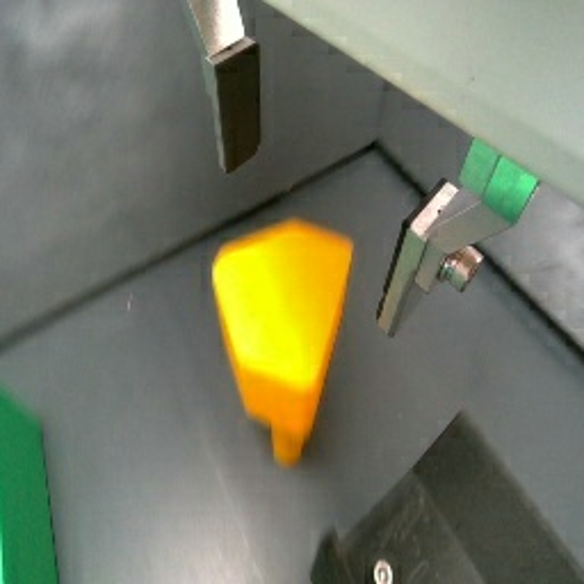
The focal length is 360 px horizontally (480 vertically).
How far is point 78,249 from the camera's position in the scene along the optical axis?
0.891 ft

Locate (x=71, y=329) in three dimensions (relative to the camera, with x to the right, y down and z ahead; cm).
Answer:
(-16.2, 2.0, 26.9)

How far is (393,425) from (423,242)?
0.15 meters

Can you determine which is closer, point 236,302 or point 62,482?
point 236,302

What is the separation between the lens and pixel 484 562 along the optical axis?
0.19 metres

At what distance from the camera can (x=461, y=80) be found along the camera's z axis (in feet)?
0.21

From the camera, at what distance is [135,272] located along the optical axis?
29.1cm

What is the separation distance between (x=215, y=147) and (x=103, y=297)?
0.13 m

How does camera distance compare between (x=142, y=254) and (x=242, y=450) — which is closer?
(x=242, y=450)

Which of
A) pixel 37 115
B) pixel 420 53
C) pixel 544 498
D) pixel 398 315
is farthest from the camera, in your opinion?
pixel 37 115

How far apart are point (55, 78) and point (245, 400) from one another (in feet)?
0.75

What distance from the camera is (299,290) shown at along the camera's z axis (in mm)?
159

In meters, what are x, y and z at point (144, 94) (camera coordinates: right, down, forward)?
(-0.110, -0.118, 0.278)

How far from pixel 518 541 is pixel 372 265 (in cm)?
17.1

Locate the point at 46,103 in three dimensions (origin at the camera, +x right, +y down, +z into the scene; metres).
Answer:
(-0.171, -0.103, 0.254)

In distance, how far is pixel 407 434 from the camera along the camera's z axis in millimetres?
232

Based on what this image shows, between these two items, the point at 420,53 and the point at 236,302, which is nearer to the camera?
the point at 420,53

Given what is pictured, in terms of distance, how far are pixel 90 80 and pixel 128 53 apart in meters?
0.03

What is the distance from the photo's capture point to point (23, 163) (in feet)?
0.83

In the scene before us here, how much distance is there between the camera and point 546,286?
0.27 meters

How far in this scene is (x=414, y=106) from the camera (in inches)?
13.16

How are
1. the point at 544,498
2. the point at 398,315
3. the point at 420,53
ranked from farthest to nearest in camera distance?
the point at 544,498 → the point at 398,315 → the point at 420,53

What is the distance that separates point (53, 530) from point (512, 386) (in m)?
0.30
